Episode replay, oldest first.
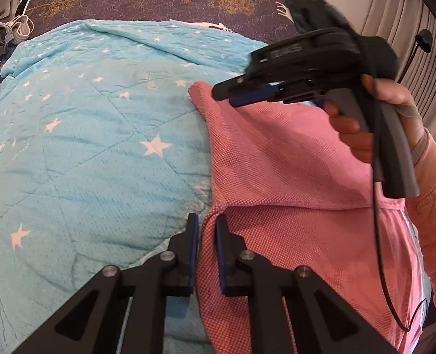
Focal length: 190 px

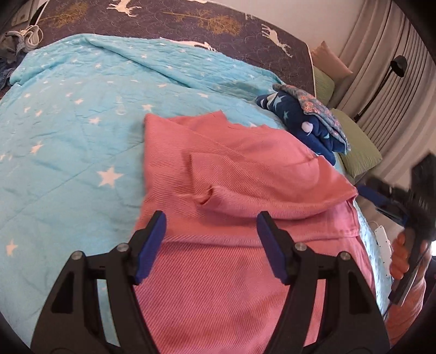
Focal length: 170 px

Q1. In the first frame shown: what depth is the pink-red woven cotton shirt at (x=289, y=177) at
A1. ~162 millimetres

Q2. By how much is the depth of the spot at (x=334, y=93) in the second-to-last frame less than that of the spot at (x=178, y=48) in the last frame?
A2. 422 millimetres

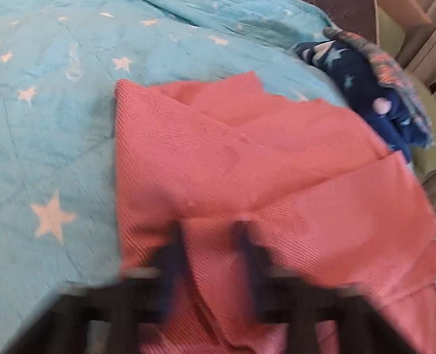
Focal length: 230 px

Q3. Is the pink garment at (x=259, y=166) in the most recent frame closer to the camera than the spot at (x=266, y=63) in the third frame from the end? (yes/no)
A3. no

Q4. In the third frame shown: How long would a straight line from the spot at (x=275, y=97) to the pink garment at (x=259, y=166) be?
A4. ~100 millimetres

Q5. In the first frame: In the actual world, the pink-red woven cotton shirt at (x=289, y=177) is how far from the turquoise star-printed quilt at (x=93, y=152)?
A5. ~179 millimetres

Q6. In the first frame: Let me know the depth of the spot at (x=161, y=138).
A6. ~168 millimetres

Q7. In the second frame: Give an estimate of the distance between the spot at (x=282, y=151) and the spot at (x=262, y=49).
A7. ~839 millimetres

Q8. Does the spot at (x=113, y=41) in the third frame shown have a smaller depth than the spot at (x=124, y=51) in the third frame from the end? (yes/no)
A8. yes

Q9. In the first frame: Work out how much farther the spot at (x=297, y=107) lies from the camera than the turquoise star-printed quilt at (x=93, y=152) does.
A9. ~152 millimetres

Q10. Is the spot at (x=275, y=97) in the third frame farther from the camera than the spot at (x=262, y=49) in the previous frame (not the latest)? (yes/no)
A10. no

